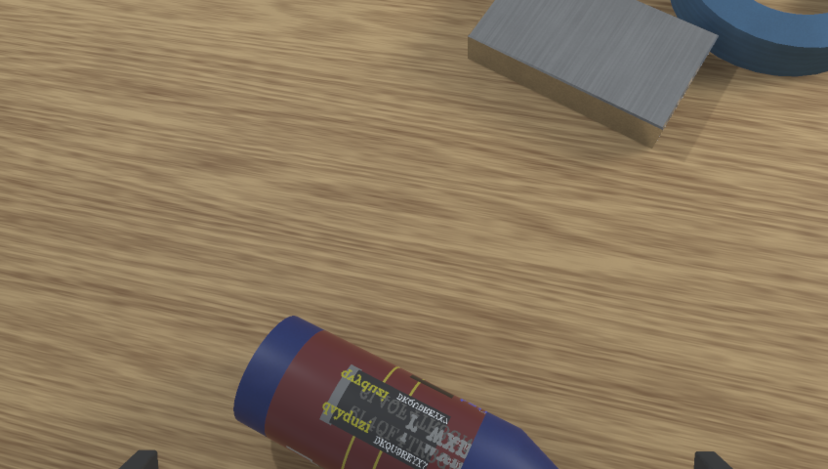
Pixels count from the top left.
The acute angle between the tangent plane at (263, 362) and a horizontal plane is 2°.
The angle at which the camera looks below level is 69°.
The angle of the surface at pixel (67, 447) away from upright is 90°.
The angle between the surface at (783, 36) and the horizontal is 0°.
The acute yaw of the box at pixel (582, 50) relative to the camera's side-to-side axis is 33°.
